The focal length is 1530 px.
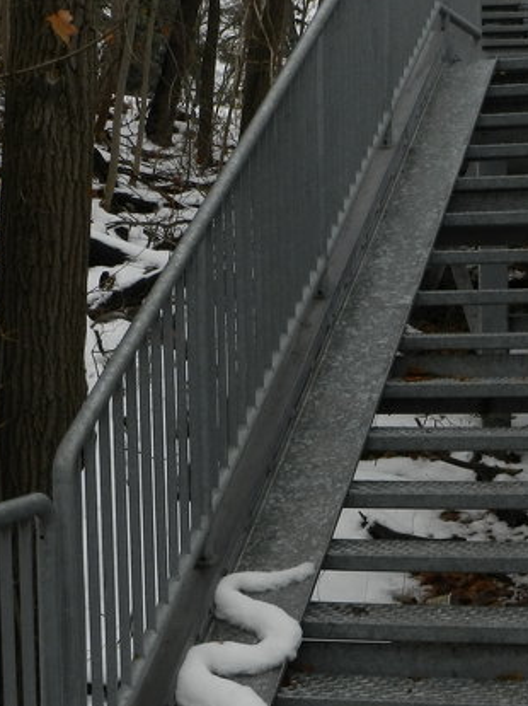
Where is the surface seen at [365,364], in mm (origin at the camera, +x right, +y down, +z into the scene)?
(360, 40, 5458)

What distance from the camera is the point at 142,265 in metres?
11.3

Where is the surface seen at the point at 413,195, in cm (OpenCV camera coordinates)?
(63, -67, 655)

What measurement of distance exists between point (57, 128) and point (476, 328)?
450cm

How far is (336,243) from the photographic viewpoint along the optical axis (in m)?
5.91

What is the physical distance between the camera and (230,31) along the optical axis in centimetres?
2684

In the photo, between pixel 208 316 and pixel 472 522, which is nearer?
pixel 208 316

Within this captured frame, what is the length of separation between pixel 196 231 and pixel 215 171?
469 inches

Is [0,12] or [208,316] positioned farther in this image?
[0,12]

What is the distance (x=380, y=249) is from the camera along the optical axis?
20.2ft

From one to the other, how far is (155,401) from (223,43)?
60.4ft

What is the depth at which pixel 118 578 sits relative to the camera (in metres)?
3.74

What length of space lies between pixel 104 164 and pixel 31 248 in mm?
9428

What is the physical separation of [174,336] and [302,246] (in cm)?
132

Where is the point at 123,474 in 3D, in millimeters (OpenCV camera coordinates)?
(-348, 302, 3787)

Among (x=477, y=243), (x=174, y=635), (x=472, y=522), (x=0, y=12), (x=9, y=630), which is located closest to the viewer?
(x=9, y=630)

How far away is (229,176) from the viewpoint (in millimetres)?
4614

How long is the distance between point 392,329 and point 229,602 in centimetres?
160

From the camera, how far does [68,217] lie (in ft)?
14.9

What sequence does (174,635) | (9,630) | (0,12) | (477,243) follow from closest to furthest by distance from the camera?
1. (9,630)
2. (174,635)
3. (477,243)
4. (0,12)

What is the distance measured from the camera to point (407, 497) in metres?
4.83

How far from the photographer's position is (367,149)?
21.0 ft

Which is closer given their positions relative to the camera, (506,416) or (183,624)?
(183,624)
